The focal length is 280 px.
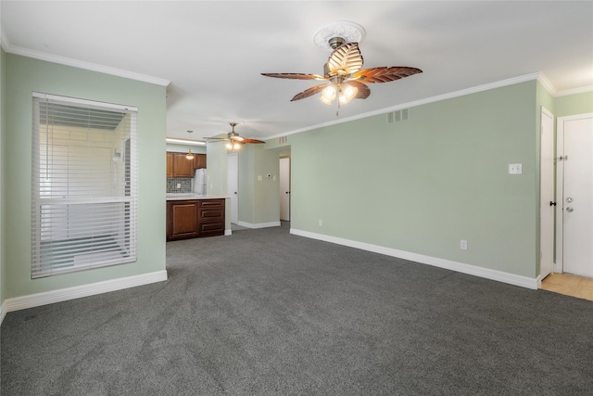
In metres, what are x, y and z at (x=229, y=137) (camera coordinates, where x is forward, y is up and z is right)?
(5.64, 1.22, -1.36)

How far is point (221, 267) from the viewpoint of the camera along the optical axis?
4.05 metres

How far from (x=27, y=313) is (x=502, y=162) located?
5347mm

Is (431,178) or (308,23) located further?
(431,178)

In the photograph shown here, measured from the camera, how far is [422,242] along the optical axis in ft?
14.0

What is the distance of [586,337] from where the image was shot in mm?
2254

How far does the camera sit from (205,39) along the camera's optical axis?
246 centimetres

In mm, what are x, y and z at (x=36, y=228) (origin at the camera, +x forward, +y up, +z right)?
(2742, -301, -2559)

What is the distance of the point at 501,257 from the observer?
3492 mm

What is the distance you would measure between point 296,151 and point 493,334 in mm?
5097

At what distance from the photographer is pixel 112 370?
5.93 ft

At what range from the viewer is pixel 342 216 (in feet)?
18.1

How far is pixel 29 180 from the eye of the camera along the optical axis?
8.80ft

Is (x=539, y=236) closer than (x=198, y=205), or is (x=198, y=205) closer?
(x=539, y=236)

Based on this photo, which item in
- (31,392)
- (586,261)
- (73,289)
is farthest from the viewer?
(586,261)

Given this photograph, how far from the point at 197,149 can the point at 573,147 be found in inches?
353

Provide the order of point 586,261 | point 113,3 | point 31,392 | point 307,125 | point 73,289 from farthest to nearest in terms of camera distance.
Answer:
point 307,125, point 586,261, point 73,289, point 113,3, point 31,392

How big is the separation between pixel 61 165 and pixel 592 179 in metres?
6.24

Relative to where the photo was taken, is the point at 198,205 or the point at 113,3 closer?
the point at 113,3

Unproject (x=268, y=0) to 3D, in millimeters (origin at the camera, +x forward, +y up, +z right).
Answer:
(1926, 1364, -195)

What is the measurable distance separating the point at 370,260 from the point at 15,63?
15.7 feet

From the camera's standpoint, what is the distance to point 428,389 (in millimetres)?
1663

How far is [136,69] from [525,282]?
508cm
